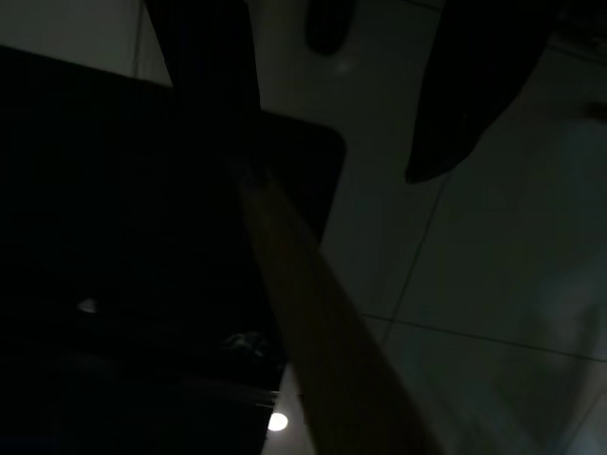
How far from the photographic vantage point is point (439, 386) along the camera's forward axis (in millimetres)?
886

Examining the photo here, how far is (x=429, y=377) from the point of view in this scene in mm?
877

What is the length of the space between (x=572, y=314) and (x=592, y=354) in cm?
13.3

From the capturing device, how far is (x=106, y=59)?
2.113ft

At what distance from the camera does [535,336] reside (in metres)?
0.867

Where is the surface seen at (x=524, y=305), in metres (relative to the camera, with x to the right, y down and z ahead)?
(0.509, 0.168, 0.844)

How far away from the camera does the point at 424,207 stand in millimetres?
752

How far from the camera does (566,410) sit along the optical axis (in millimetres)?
937

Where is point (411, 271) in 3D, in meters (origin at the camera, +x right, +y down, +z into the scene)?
(0.233, 0.084, 0.795)

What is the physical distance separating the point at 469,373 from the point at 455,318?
0.158 m

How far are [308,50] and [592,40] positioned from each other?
509 mm

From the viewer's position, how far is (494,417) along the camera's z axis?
0.927 meters

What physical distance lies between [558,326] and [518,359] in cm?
11.9

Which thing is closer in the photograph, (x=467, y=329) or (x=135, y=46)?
(x=135, y=46)

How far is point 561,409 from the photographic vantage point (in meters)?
0.935

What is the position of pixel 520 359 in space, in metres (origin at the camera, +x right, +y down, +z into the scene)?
(0.521, 0.304, 0.882)

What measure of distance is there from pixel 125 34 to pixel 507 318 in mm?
958

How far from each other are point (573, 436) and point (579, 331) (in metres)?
0.316

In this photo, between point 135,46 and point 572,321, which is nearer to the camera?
point 135,46

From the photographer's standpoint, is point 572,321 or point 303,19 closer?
point 303,19

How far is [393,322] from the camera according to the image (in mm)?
829
